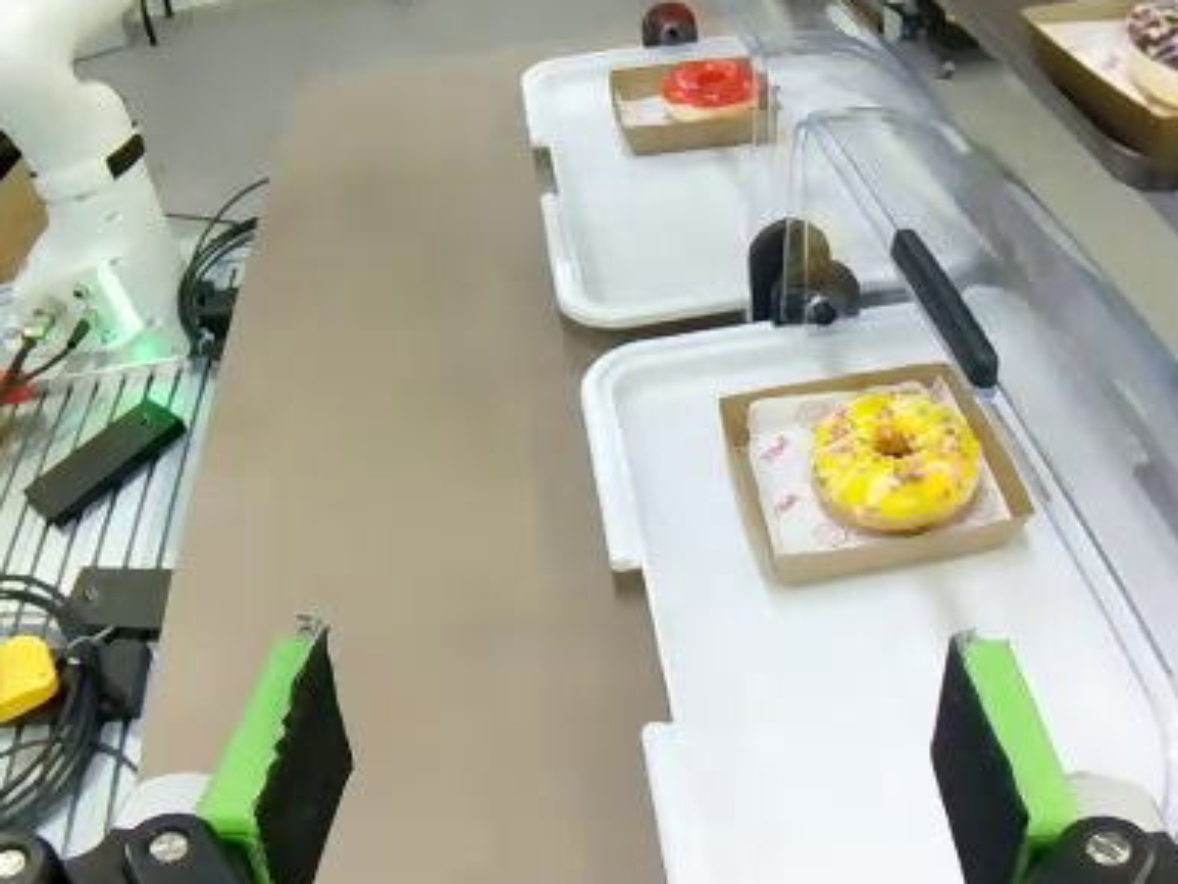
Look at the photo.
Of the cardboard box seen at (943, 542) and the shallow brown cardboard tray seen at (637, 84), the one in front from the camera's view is the cardboard box.
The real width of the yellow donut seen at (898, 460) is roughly 0.09 m.
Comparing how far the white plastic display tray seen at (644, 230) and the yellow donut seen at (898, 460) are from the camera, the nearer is the yellow donut.
